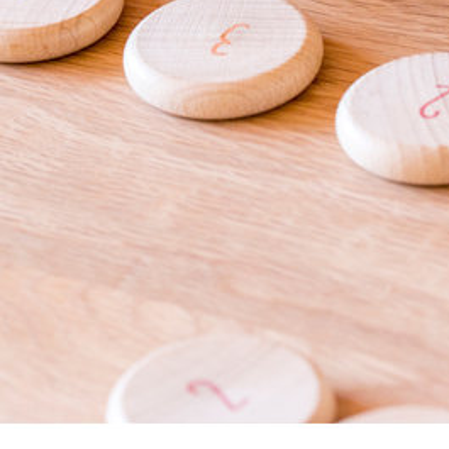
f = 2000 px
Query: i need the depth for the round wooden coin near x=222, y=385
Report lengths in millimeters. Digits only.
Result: 548
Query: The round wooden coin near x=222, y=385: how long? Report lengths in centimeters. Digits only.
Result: 5.8
